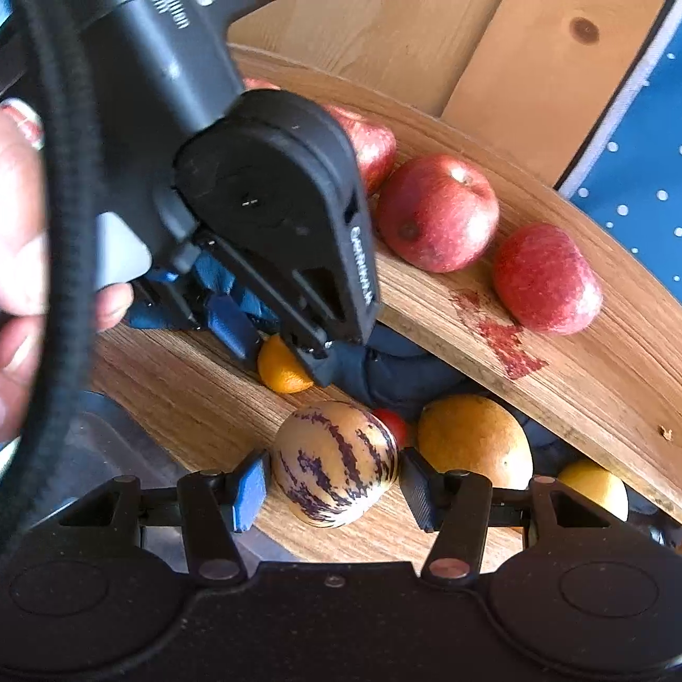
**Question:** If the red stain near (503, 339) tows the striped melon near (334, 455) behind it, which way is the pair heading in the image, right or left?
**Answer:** right

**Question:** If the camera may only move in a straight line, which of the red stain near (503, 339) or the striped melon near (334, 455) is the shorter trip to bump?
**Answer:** the striped melon

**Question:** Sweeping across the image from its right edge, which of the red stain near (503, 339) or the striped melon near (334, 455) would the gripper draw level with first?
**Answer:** the red stain

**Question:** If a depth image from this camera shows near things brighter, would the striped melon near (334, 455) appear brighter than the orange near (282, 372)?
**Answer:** yes

